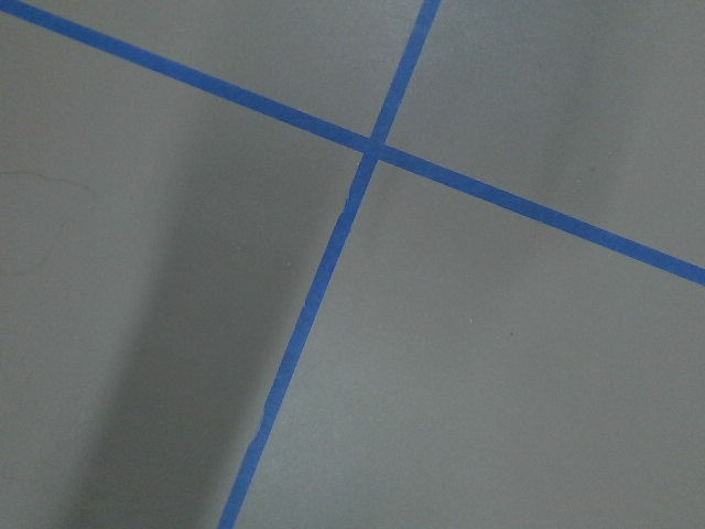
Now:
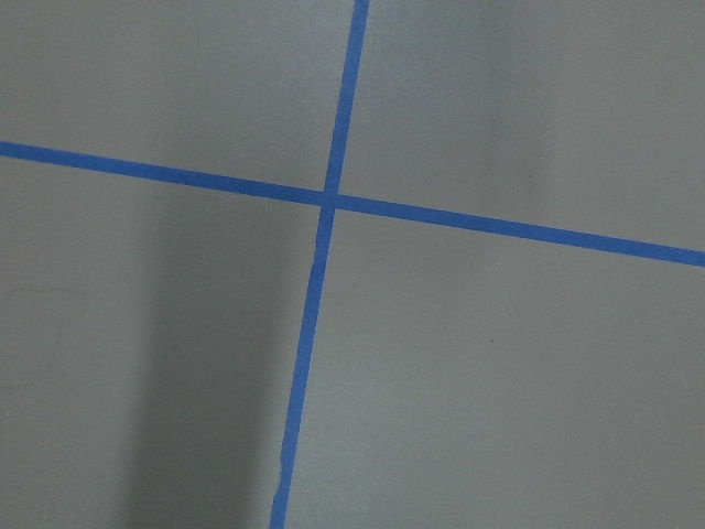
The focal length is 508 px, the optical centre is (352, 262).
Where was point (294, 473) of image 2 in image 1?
[275, 424]
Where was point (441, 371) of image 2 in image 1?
[450, 354]
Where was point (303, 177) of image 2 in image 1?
[351, 118]
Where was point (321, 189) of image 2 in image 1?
[367, 134]
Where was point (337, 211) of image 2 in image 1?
[380, 161]
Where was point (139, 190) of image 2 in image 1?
[175, 93]
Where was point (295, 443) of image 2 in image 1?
[283, 394]
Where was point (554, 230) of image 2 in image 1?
[605, 233]
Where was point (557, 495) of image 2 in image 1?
[542, 507]
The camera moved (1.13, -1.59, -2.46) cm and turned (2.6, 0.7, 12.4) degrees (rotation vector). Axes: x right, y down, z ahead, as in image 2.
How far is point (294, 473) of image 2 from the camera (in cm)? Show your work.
Same point in image 1: (275, 424)
Lens distortion: small
Corrected for the turn = (275, 424) rotated by (-2.6, -0.7, -12.4) degrees = (307, 464)
Parallax in x = 307 − 294 = 13 px
Pixels from centre = 307 − 352 = -45 px
Depth = (focal length × move right − pixels from centre × move ahead) ÷ parallax = (508 × 1.13 − (-45) × (-2.46)) ÷ 13 = (574.04 − 110.7) ÷ 13 = 463.34 ÷ 13 = 35.6 cm
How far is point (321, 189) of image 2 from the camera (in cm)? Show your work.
Same point in image 1: (367, 134)
Lens distortion: small
Corrected for the turn = (367, 134) rotated by (-2.6, -0.7, -12.4) degrees = (336, 159)
Parallax in y = 159 − 189 = -30 px
Pixels from centre = 159 − 262 = -103 px
Depth = (focal length × move down − pixels from centre × move ahead) ÷ parallax = (508 × (-1.59) − (-103) × (-2.46)) ÷ (-30) = (-807.72 − 253.38) ÷ (-30) = -1061.1 ÷ (-30) = 35.4 cm
